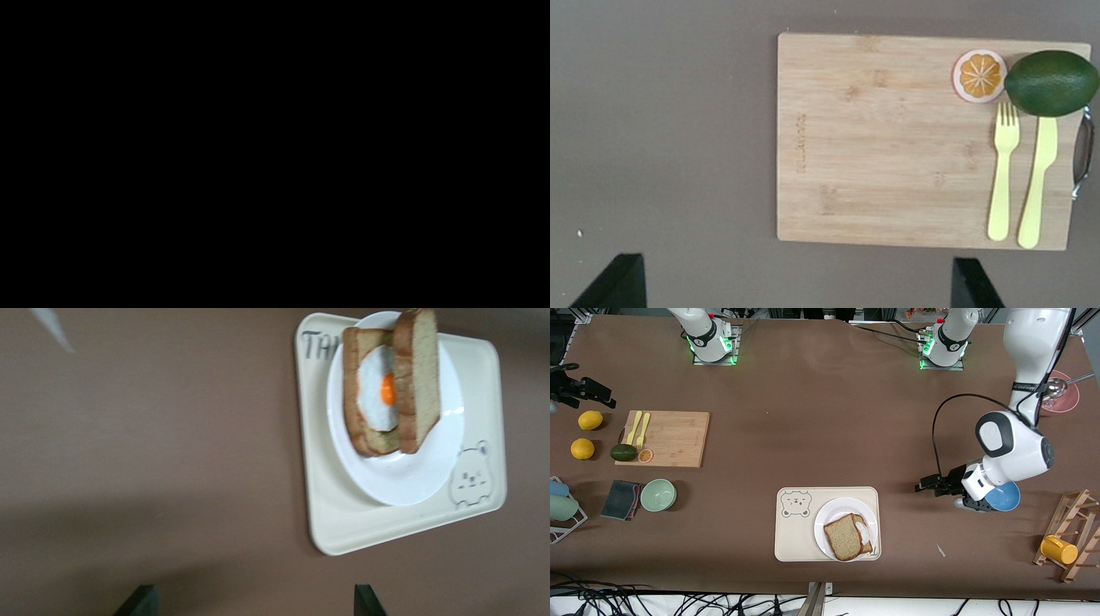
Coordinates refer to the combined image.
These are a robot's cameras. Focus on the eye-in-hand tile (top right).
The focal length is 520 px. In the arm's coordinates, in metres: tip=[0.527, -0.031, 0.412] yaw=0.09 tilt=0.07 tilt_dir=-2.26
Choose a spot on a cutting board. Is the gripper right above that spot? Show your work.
Cutting board: pixel (922, 139)
Spot straight below the gripper: (841, 75)
Offset right in the image ~ 0.087 m
Offset up in the image ~ -0.070 m
Image right, in the arm's axes = (cos(yaw), sin(yaw)) = (cos(0.09), sin(0.09)) = (0.996, 0.090)
Image up, in the arm's axes = (-sin(yaw), cos(yaw)) = (-0.090, 0.996)
Move = offset right * image right + offset up * image up = 0.087 * (0.996, 0.090) + (-0.070) * (-0.090, 0.996) = (0.093, -0.062) m
Target = tip + move = (0.527, -0.031) + (0.093, -0.062) = (0.620, -0.093) m
Length of the move = sqrt(0.093**2 + (-0.062)**2) = 0.112 m
Lined up (within 0.02 m)? 0.112 >= 0.02, so no
